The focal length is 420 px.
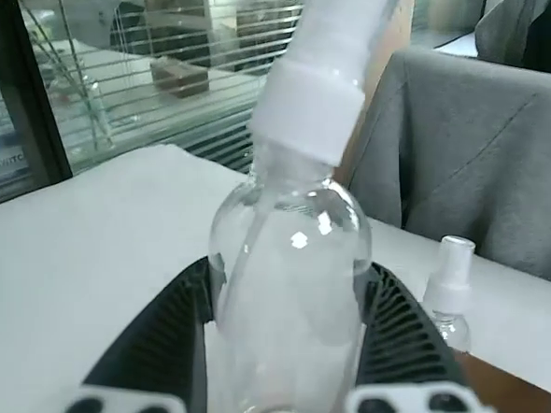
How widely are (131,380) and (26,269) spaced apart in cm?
45.8

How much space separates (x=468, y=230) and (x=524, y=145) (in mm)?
117

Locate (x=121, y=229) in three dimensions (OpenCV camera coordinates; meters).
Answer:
(-0.193, 0.029, 0.538)

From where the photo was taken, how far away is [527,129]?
38.4 centimetres

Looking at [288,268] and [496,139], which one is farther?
[496,139]

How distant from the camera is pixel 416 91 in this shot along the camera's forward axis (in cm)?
46.5

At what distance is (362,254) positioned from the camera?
0.111 metres

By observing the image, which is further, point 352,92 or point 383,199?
point 383,199

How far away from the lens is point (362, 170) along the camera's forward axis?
552mm

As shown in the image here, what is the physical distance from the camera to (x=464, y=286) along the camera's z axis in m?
0.241

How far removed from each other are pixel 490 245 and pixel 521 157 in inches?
4.16

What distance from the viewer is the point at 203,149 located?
3.218ft

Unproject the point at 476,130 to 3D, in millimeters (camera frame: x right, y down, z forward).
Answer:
(203, -77, 420)

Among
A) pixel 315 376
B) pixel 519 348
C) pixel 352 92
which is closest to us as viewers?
pixel 352 92

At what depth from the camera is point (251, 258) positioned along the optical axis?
0.106 metres

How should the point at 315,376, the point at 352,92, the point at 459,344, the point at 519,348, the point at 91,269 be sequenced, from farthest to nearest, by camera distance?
the point at 91,269 > the point at 519,348 > the point at 459,344 > the point at 315,376 > the point at 352,92

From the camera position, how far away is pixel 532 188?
0.397 metres

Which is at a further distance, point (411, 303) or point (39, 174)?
point (39, 174)

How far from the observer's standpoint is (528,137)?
1.263 ft

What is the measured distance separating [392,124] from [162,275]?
31.5 centimetres

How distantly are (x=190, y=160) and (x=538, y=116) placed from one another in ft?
1.689

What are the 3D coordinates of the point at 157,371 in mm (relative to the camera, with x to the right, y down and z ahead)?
(-24, 34, 87)

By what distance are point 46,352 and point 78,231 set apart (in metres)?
0.197
